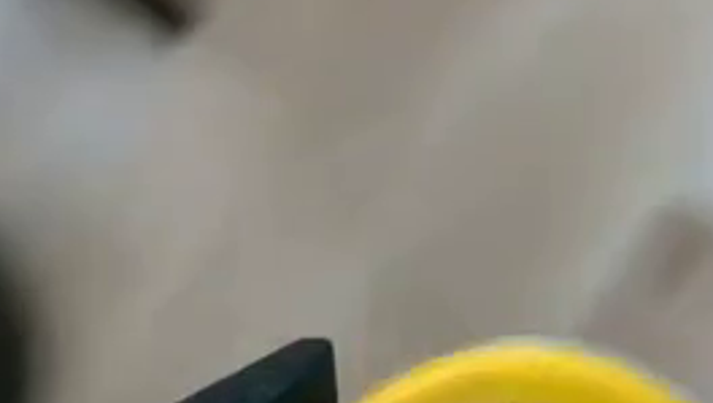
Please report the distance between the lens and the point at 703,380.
It's roughly 16.9 cm from the lens.
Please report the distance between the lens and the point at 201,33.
It's roughly 21.9 cm from the lens.
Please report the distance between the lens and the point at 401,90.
It's roughly 20.2 cm from the lens.
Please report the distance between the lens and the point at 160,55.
It's roughly 22.1 cm from the lens.
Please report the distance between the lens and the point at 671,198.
It's roughly 17.9 cm from the lens.
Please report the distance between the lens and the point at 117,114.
It's roughly 22.1 cm from the lens.
